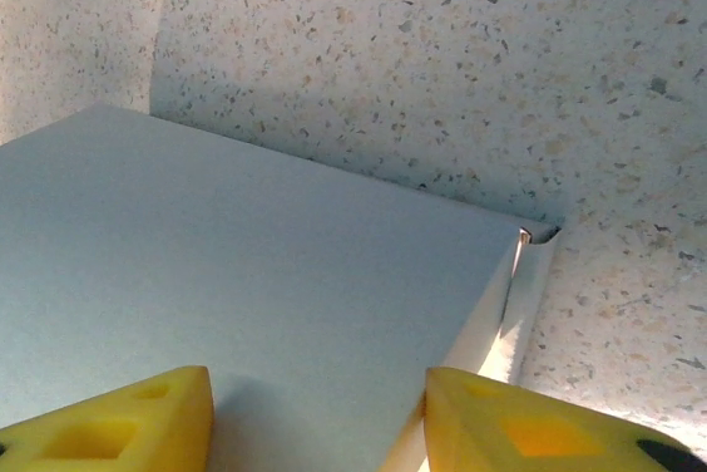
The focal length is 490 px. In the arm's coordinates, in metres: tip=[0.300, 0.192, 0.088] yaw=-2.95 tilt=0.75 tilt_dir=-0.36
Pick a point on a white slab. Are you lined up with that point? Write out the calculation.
White slab: pixel (118, 247)
Where the gripper would land if it went straight down: (315, 392)
Offset right in the image ≈ -0.069 m
Offset up in the image ≈ 0.021 m
Image right, in the arm's axes = (cos(yaw), sin(yaw)) = (cos(-2.95), sin(-2.95)) = (-0.982, -0.190)
Image up, in the arm's axes = (-sin(yaw), cos(yaw)) = (0.190, -0.982)
Move = offset right * image right + offset up * image up = -0.069 * (-0.982, -0.190) + 0.021 * (0.190, -0.982) = (0.072, -0.008) m
New position = tip + move = (0.300, 0.192) + (0.072, -0.008) = (0.372, 0.184) m
Length of the move = sqrt(0.072^2 + (-0.008)^2) = 0.072 m
Lined up (within 0.02 m)? 0.072 >= 0.02, so no
